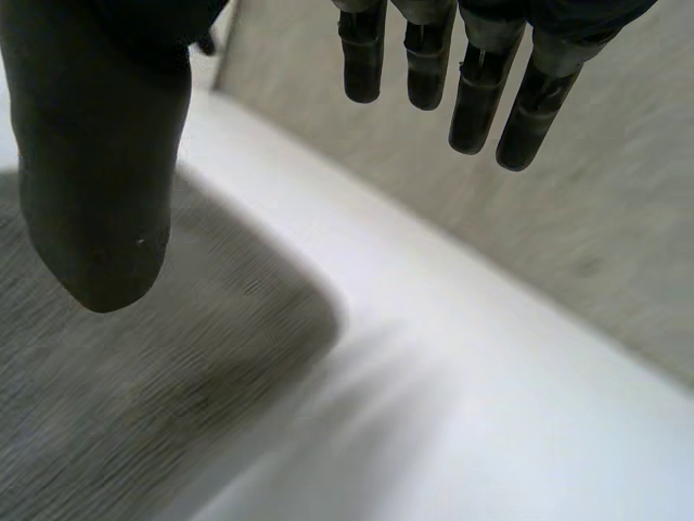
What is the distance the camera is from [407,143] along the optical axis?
2.257 feet

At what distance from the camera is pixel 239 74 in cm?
87.0

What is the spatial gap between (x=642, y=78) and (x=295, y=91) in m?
0.542

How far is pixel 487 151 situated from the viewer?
0.620 meters

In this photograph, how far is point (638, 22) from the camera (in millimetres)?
499

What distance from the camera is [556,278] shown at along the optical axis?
0.595m

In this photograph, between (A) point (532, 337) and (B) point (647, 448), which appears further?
(A) point (532, 337)

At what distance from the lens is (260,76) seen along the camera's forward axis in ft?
2.754

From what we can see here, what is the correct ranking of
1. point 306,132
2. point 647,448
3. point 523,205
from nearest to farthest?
1. point 647,448
2. point 523,205
3. point 306,132

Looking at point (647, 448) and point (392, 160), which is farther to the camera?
point (392, 160)

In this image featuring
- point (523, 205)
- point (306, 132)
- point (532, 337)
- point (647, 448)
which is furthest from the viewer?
point (306, 132)

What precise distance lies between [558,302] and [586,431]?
26.6 centimetres

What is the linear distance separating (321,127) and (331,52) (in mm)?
127

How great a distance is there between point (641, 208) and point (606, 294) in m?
0.118

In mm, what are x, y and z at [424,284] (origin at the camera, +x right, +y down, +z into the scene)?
(92, 32, 486)

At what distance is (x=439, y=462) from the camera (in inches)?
11.34

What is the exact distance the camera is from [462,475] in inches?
11.24

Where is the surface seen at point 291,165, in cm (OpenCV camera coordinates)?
(-7.9, -13.8, 64.9)

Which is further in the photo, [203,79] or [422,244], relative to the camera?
[203,79]

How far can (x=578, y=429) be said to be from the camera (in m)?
0.363

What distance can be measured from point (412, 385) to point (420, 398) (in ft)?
0.039

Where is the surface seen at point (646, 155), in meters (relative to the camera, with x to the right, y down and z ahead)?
(0.371, -0.123, 0.516)

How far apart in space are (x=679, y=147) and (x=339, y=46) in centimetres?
51.8
